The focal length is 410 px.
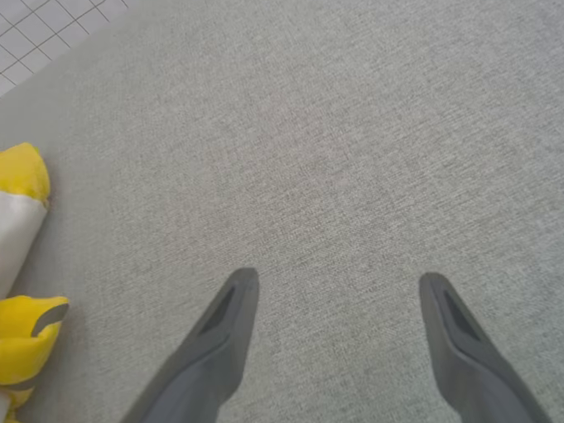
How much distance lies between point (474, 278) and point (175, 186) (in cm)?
14.8

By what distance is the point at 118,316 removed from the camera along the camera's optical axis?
0.190 metres

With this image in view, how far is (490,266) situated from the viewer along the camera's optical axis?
0.445ft

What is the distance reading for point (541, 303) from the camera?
12.5cm

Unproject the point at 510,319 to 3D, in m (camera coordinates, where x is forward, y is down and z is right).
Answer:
(0.127, 0.036, 0.076)

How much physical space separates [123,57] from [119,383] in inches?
9.37

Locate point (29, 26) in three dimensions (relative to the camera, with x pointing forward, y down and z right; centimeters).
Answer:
(83.3, -34.8, -47.3)

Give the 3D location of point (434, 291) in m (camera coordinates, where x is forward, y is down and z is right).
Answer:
(0.091, 0.019, 0.036)

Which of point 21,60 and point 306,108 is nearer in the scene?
point 306,108

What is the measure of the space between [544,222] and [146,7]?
0.347m

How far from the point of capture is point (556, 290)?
0.125 meters

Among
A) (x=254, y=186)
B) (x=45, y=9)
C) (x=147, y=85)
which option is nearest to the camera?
(x=254, y=186)

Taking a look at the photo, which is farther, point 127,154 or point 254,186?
point 127,154

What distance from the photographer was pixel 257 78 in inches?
9.13

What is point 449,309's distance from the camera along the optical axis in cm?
8.5

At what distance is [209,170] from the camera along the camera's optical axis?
0.210 meters

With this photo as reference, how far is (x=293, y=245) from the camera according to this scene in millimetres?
169

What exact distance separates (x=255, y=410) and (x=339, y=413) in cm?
3.2

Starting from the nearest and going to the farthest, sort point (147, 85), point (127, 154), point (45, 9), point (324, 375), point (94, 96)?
point (324, 375)
point (127, 154)
point (147, 85)
point (94, 96)
point (45, 9)

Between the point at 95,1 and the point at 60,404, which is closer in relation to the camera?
the point at 60,404

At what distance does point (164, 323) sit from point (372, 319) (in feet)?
0.295

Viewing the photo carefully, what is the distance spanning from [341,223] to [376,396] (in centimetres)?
6.7

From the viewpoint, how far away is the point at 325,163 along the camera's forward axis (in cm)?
18.2
